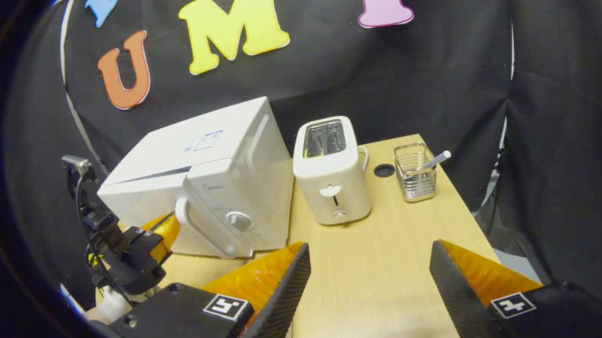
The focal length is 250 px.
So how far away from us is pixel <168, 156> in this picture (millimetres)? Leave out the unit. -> 461
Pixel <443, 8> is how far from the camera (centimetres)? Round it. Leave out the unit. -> 47
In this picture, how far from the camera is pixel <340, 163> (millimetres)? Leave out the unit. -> 420
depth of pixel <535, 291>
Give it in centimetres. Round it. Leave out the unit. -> 5
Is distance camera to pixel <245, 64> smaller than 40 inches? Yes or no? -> yes
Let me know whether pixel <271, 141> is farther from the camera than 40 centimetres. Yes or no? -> yes
